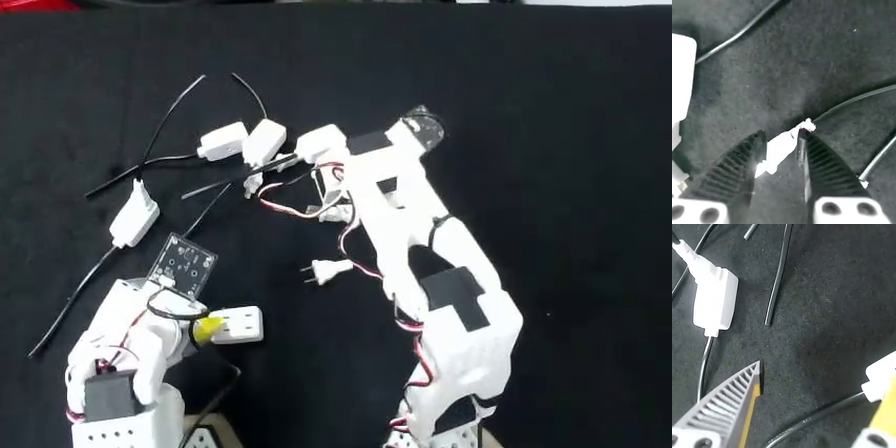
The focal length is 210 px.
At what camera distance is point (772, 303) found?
0.578 feet

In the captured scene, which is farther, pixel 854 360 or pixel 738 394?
pixel 854 360

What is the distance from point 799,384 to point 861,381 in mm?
45

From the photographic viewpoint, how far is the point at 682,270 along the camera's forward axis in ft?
0.71

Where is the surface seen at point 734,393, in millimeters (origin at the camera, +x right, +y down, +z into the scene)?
(-24, 28, 103)

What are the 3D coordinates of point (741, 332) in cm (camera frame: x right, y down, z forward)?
(-3.8, -0.4, 18.6)

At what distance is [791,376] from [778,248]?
10.8 centimetres

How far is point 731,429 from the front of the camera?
0.08 meters

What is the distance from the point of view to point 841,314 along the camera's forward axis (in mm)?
161

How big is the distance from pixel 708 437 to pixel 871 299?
0.14m

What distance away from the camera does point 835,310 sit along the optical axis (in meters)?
0.16

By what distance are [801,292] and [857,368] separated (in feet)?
0.23

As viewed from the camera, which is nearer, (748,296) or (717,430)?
(717,430)

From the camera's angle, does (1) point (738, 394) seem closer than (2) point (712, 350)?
Yes

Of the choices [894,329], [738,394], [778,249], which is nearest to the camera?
[738,394]

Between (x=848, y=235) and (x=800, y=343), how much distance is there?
90 millimetres

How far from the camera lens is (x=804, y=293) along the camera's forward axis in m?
0.17

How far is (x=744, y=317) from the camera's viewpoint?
0.612ft

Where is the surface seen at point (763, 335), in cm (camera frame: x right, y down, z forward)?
(-1.8, 0.0, 17.9)

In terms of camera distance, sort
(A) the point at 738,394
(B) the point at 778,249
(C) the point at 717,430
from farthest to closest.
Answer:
(B) the point at 778,249 → (A) the point at 738,394 → (C) the point at 717,430

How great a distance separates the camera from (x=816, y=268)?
16.9 centimetres

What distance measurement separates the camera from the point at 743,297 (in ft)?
0.62

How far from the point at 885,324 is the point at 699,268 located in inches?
6.16
